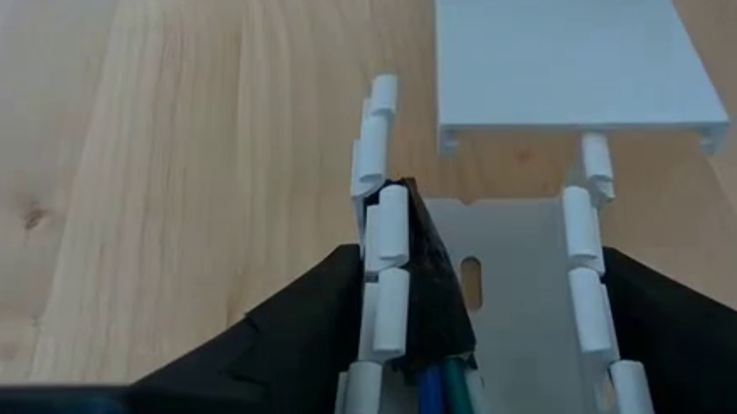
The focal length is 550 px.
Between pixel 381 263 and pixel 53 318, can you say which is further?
pixel 53 318

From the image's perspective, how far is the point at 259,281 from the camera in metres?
0.130

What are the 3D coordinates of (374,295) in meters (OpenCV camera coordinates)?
(0.001, 0.015, 0.093)

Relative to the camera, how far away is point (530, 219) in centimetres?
13.4

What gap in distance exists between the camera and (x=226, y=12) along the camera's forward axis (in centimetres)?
17.6

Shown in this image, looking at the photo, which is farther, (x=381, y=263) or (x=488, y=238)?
(x=488, y=238)

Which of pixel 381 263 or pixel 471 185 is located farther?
pixel 471 185

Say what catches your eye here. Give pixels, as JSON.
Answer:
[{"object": "cables", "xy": [440, 409]}]

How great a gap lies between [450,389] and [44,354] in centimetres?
8.9

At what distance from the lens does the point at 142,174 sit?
148 mm

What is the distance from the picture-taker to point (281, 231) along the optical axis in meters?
0.135

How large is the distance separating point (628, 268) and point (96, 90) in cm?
15.0

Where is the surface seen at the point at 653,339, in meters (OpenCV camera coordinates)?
(0.043, 0.020, 0.078)

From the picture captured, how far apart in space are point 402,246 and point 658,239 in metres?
0.070

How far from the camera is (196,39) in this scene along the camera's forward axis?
17.1 centimetres

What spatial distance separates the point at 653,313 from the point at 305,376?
51 mm

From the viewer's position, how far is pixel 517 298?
0.406ft

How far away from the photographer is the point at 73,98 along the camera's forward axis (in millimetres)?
164
